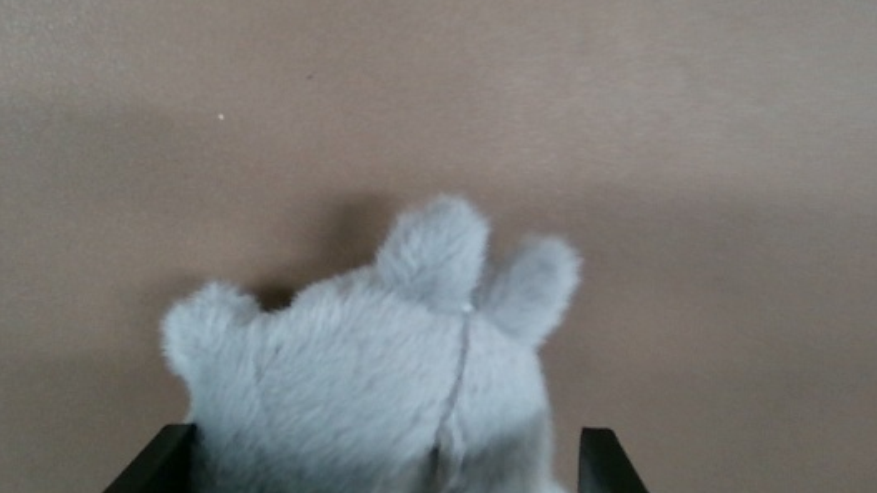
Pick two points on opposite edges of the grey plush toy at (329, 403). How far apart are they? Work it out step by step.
Actual size: about 8.0 cm
Opposite edges: (190, 403), (548, 403)
Apparent size = 548 - 190 = 358 px
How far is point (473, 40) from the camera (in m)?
0.18
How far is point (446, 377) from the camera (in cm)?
13.7
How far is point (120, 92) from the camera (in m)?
0.16
